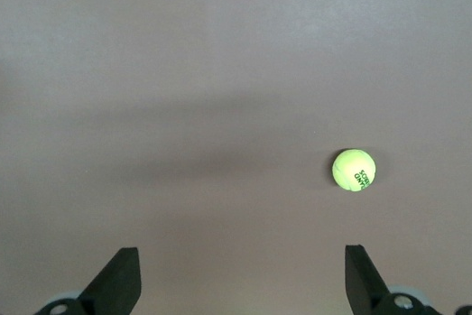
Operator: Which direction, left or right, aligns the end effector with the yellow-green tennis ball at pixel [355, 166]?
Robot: right
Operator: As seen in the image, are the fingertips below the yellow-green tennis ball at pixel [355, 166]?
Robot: yes
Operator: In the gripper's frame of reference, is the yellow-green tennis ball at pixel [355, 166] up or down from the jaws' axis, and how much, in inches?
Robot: 2.0 down
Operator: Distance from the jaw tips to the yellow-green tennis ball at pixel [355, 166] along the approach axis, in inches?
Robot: 15.1
